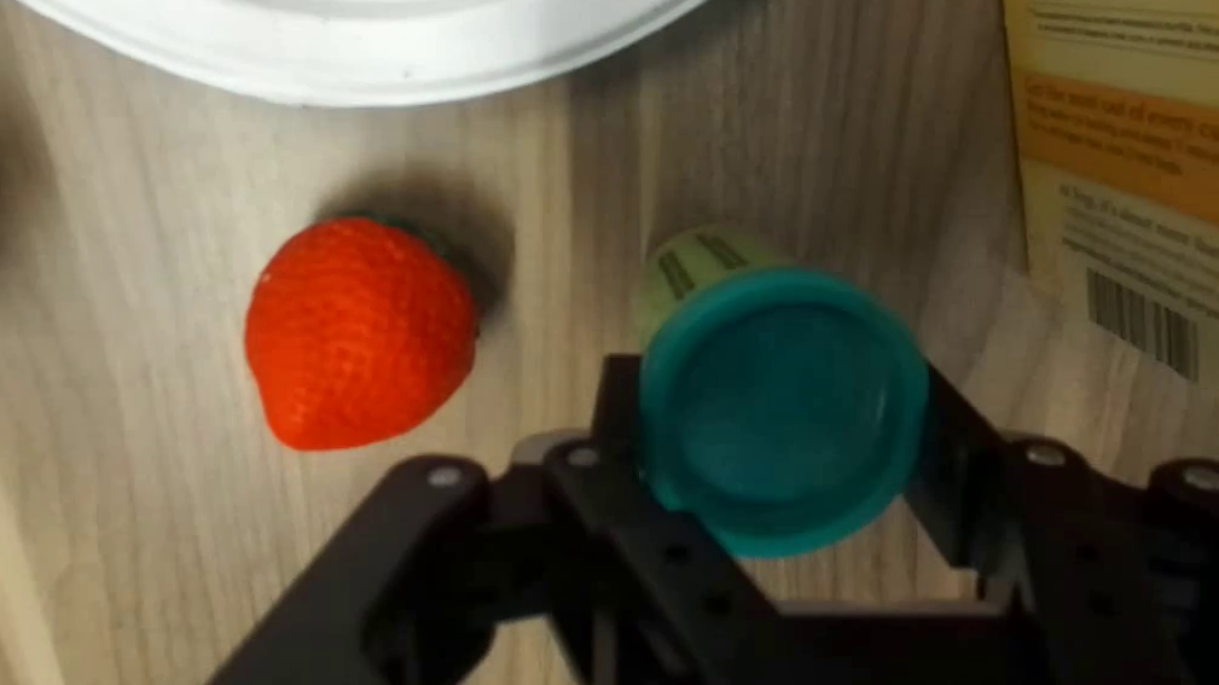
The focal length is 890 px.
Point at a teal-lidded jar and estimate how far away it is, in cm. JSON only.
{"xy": [795, 384], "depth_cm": 15.0}
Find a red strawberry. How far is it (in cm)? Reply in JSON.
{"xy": [359, 335], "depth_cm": 16.0}
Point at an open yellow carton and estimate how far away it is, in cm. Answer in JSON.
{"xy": [1144, 88], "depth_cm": 15.0}
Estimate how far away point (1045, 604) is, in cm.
8.8
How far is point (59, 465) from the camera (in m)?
0.210
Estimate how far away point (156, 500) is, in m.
0.216
